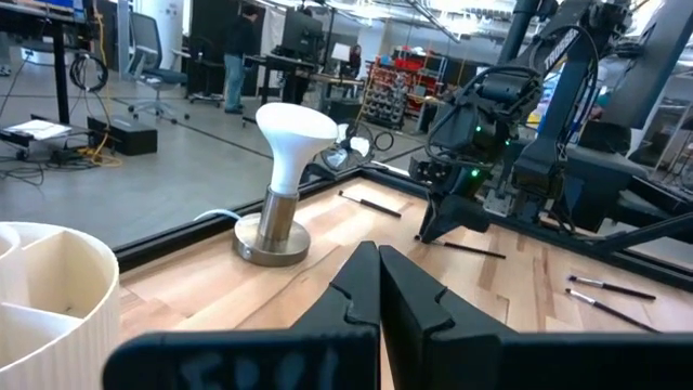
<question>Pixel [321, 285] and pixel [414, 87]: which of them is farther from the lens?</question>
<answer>pixel [414, 87]</answer>
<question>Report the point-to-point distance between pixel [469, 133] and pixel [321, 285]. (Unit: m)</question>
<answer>0.24 metres</answer>
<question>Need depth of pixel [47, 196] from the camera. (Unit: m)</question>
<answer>1.81 metres</answer>
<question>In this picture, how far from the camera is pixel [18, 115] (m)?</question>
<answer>2.39 metres</answer>
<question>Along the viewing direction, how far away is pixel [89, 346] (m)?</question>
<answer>0.18 metres</answer>
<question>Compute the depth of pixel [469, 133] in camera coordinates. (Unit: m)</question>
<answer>0.41 metres</answer>
